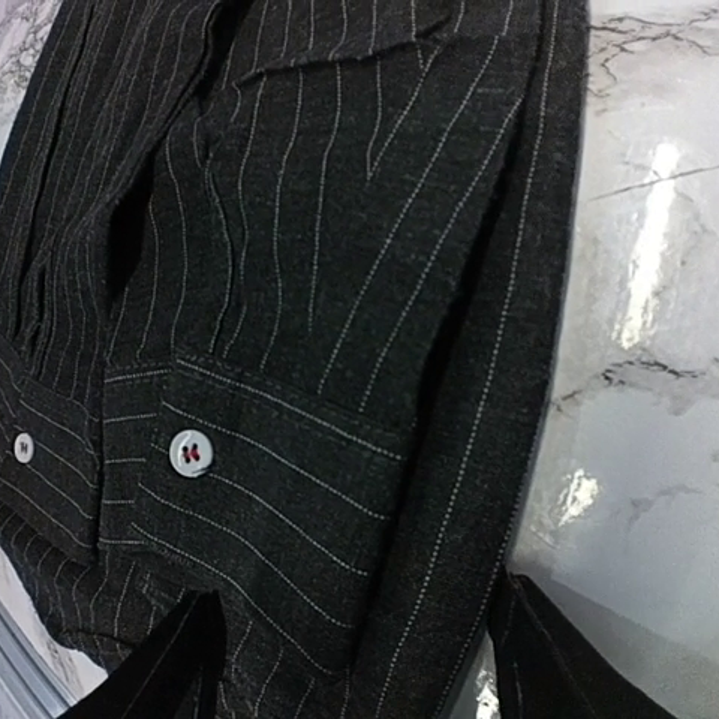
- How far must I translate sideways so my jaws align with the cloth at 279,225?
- 1.7 centimetres to the left.
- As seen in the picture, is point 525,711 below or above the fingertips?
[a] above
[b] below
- b
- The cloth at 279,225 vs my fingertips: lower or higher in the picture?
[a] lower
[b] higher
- b
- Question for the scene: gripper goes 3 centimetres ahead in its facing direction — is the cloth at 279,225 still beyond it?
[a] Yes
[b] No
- a
